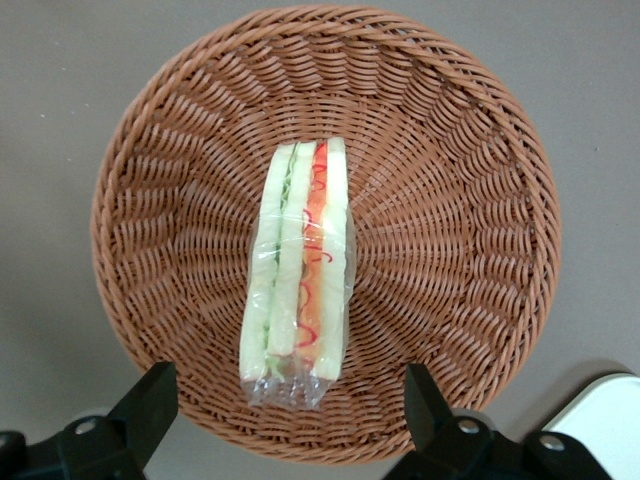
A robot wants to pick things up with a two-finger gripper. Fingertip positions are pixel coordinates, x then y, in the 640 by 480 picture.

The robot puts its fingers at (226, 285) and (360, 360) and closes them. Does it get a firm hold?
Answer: Yes

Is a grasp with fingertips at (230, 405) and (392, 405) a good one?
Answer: No

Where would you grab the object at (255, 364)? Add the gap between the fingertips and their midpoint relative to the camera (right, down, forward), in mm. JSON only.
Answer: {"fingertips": [[216, 289], [375, 345]], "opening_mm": 87, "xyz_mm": [-14, 37, 200]}

